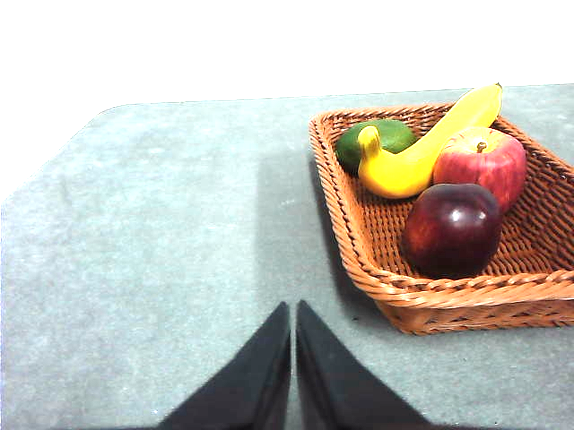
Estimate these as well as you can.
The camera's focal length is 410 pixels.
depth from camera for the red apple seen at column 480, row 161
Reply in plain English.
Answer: The red apple seen at column 480, row 161 has a depth from the camera of 313mm.
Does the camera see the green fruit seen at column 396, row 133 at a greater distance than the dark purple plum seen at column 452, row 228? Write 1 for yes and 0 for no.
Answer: 1
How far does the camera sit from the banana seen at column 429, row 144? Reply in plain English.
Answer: The distance between the lens and the banana seen at column 429, row 144 is 374mm.
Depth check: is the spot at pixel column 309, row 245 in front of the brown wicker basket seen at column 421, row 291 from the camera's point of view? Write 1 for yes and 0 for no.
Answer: 0
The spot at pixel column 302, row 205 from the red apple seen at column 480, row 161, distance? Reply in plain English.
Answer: Straight-line distance, the spot at pixel column 302, row 205 to the red apple seen at column 480, row 161: 162mm.
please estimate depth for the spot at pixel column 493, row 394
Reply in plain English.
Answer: The depth of the spot at pixel column 493, row 394 is 225mm.
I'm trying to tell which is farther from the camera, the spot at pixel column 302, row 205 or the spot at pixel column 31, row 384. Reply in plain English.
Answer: In this photo, of the spot at pixel column 302, row 205 and the spot at pixel column 31, row 384, the more distant one is the spot at pixel column 302, row 205.
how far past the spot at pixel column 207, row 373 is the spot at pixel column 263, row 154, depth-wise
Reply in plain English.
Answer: Seen from the camera, the spot at pixel column 263, row 154 lies further off than the spot at pixel column 207, row 373 by about 262mm.
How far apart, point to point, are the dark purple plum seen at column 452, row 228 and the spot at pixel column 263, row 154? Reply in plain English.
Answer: The dark purple plum seen at column 452, row 228 and the spot at pixel column 263, row 154 sit about 294mm from each other.
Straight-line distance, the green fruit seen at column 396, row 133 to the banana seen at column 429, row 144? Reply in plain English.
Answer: The 3D distance between the green fruit seen at column 396, row 133 and the banana seen at column 429, row 144 comes to 38mm.
